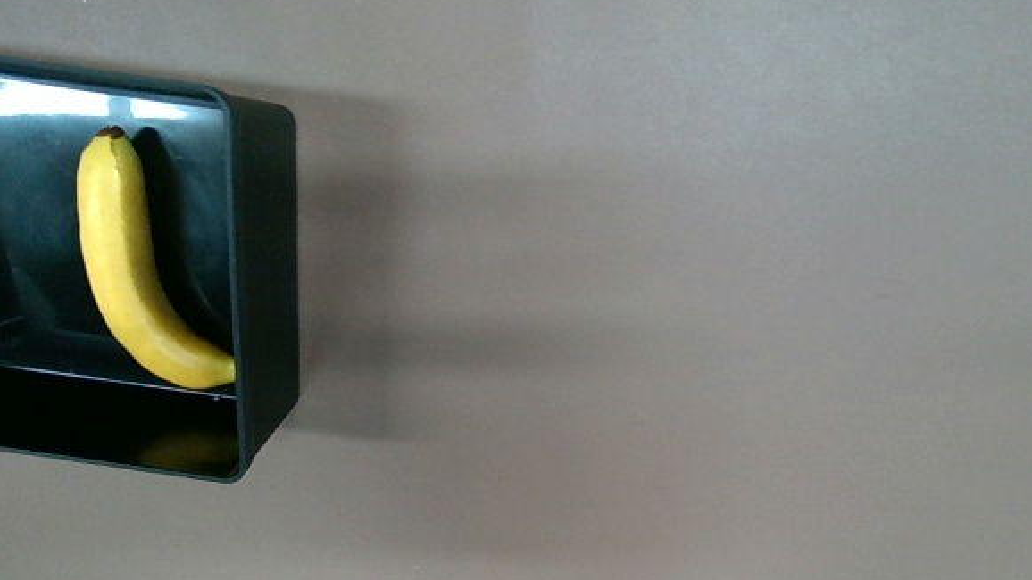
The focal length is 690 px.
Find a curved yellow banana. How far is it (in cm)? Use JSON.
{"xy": [143, 322], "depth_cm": 47.5}
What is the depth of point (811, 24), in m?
0.42
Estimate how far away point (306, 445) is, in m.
0.55
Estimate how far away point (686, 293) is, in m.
0.48
